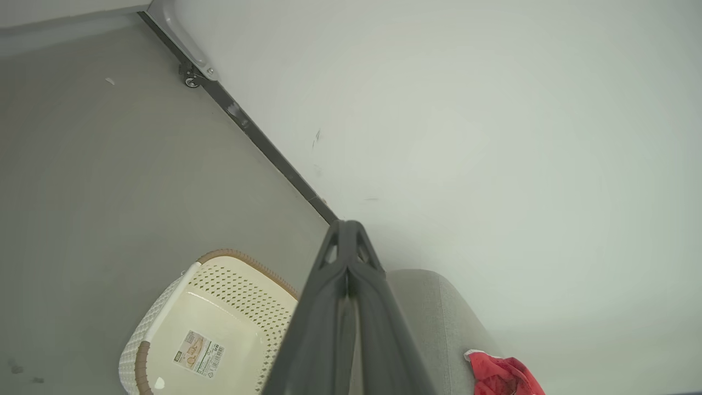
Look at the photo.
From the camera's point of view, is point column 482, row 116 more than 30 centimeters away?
yes
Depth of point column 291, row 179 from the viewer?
91.9 centimeters
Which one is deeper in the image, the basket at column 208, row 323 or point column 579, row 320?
point column 579, row 320
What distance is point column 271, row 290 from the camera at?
53.3 centimeters
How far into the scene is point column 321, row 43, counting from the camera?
65.2 centimeters
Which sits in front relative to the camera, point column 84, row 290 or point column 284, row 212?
point column 84, row 290
